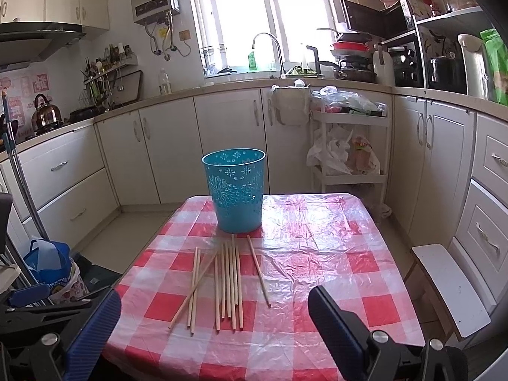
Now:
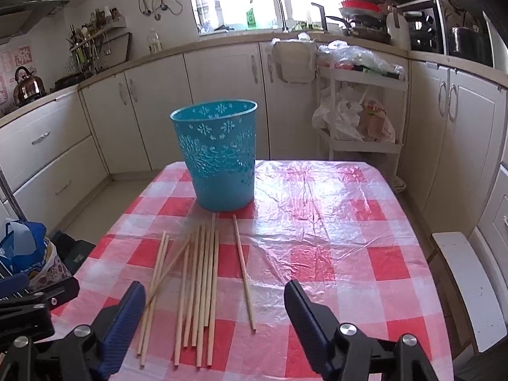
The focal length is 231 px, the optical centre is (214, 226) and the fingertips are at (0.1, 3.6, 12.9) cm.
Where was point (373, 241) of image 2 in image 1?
[351, 248]
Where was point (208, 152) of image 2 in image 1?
[231, 188]
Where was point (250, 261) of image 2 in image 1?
[263, 265]
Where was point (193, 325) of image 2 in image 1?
[227, 305]
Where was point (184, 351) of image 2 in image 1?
[222, 321]
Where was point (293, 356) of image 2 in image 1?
[297, 319]
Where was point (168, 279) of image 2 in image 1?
[204, 278]
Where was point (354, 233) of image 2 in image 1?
[337, 244]
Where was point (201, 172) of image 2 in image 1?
[225, 203]
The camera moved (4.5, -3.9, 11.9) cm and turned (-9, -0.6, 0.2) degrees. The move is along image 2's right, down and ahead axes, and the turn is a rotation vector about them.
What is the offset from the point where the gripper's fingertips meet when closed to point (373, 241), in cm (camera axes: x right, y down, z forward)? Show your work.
In image 1: (351, 248)
Lens distortion: too large to triangulate
Depth ≈ 26.7 cm
Right of the camera ≈ 22.2 cm
Down from the camera ≈ 2.1 cm
From the fingertips = (right, down, depth) - fingertips = (22.2, 2.1, 26.7) - (0.1, 3.6, 12.9) = (22.1, -1.5, 13.8) cm
Between the fingers? no
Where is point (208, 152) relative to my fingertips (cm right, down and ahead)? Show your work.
In image 1: (231, 188)
Lens distortion: small
With the camera's turn undone = (231, 188) rotated by (9, 0.6, -0.2) degrees = (234, 149)
Parallax in x = 234 - 208 = 26 px
Pixels from centre = 234 - 214 = 20 px
Depth = (focal length * move right - pixels from centre * move ahead) / parallax = (231 * 4.5 - 20 * 11.9) / 26 = (1039.5 - 238) / 26 = 801.5 / 26 = 30.8 cm
Right of the camera ≈ -0.9 cm
Down from the camera ≈ -10.2 cm
From the fingertips = (right, down, depth) - fingertips = (-0.9, -10.2, 30.8) - (0.1, 3.6, 12.9) = (-1.0, -13.8, 17.9) cm
Between the fingers? no
